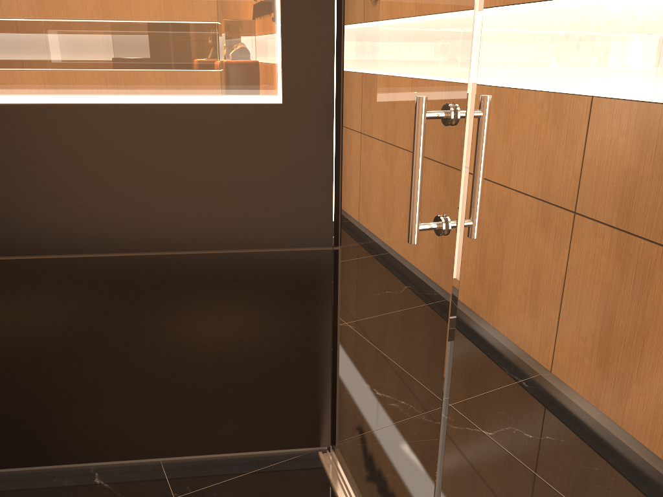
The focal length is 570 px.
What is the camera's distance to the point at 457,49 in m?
1.15

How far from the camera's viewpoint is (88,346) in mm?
2130

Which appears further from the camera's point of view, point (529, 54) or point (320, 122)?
point (529, 54)

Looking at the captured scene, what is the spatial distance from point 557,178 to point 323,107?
134 cm

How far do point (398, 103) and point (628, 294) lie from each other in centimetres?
150

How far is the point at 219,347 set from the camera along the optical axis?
86.4 inches

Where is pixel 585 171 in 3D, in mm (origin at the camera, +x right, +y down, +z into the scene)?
(1119, -338, 2528)

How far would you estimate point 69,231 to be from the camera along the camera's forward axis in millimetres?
1985

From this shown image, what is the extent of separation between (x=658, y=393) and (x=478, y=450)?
0.75 metres

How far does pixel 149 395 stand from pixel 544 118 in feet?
7.11

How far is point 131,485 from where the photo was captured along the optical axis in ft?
7.39

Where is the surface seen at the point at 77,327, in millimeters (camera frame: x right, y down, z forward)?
(-930, 290, 2101)

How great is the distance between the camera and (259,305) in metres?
2.16

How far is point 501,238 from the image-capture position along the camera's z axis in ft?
10.5

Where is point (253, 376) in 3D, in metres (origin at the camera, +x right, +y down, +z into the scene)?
(-0.31, 0.50, 2.25)

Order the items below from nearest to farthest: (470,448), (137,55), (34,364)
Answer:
(137,55) < (34,364) < (470,448)

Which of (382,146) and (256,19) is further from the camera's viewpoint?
(256,19)

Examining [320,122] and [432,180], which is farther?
[320,122]

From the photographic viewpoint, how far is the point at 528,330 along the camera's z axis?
304 centimetres

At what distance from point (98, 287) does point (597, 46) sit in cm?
221

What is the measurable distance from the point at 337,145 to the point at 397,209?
1.72 feet

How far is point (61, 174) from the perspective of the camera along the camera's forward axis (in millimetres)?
1920

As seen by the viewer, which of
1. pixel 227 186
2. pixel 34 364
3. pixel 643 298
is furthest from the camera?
pixel 643 298
